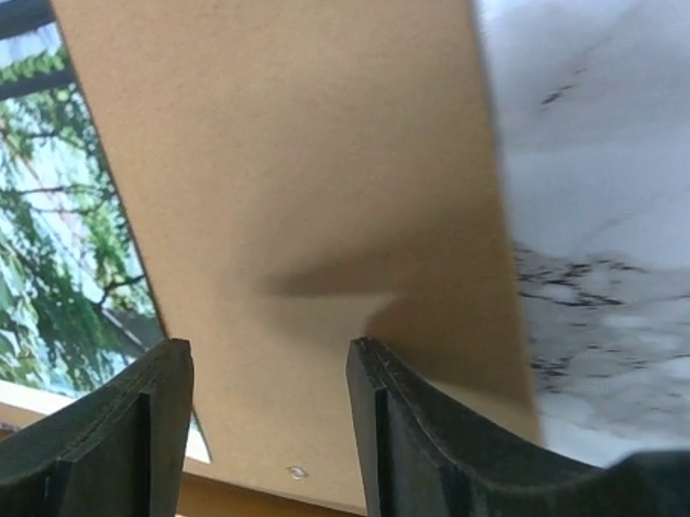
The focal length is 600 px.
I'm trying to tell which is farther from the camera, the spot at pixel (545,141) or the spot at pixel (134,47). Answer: The spot at pixel (134,47).
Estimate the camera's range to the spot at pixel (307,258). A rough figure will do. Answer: 149 mm.
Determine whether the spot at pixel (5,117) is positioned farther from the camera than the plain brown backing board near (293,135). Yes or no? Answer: Yes.
